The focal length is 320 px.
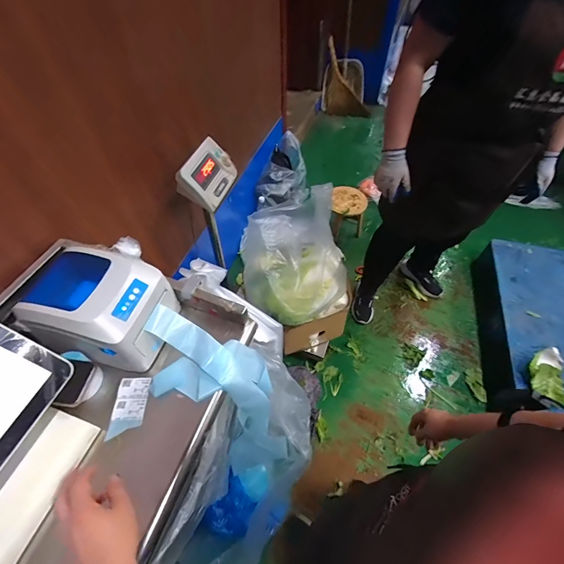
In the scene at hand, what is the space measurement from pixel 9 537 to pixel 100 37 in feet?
3.35

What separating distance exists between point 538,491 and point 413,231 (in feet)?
4.13

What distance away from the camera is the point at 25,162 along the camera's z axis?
623 millimetres

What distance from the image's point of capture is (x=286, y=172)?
5.901ft

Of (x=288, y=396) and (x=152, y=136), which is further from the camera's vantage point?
(x=152, y=136)

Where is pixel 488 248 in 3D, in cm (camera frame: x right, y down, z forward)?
(105.2, -17.3, 161.8)

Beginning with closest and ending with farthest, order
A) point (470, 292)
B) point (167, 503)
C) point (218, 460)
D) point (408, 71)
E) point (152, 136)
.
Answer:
point (167, 503) → point (218, 460) → point (408, 71) → point (152, 136) → point (470, 292)

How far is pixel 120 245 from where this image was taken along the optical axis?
2.564ft

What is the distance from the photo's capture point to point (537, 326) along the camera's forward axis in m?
1.36

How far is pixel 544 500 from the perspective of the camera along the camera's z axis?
0.664 ft

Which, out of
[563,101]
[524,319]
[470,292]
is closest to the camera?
[563,101]

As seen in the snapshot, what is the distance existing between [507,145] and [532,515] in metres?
0.95

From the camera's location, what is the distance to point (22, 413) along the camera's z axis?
1.492 ft

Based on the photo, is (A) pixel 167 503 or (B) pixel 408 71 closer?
(A) pixel 167 503

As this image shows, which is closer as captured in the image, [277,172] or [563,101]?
[563,101]

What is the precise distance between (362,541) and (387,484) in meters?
0.20

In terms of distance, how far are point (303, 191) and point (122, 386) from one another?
5.429 feet

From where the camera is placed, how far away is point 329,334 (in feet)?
4.37

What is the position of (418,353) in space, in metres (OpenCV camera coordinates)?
(0.628, 0.330, 1.463)

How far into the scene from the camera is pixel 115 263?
1.994ft

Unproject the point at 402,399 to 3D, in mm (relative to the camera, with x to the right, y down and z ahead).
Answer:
(513, 498, 1350)

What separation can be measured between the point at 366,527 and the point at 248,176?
1.67 metres

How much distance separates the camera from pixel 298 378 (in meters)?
1.37
